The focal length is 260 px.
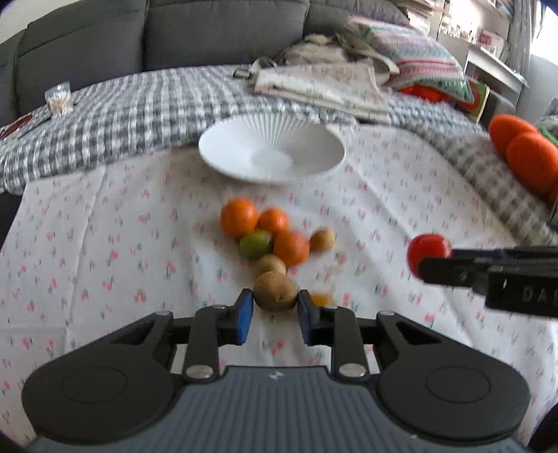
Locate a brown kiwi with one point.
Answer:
[275, 291]

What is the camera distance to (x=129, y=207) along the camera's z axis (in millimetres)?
309

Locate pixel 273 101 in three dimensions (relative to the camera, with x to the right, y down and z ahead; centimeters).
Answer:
(-0.4, -26.2, 46.5)

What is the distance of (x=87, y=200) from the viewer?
12.44 inches

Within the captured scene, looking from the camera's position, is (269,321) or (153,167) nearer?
(269,321)

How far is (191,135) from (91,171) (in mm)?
191

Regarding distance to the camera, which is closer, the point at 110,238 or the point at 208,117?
the point at 110,238

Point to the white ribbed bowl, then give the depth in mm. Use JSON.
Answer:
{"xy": [223, 143], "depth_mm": 381}

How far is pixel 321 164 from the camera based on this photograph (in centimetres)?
35.9

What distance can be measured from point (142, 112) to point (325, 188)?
35.0 centimetres

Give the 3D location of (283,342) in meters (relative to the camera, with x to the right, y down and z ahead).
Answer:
(0.007, 0.092, 0.207)

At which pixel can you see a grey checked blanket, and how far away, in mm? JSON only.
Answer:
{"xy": [139, 104], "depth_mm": 401}

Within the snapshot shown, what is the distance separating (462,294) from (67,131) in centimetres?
67.3

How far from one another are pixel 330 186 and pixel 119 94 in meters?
0.55

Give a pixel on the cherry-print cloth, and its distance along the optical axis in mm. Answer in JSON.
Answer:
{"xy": [104, 227], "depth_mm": 284}

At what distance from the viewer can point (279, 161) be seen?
0.40 metres

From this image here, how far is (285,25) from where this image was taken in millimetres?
702

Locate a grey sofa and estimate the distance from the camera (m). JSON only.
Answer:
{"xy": [209, 31], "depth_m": 0.658}

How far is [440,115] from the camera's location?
57.9cm

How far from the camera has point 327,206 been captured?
13.02 inches

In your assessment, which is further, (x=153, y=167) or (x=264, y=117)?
(x=264, y=117)

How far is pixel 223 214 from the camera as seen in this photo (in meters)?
0.27

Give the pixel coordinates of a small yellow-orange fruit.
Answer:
(321, 298)
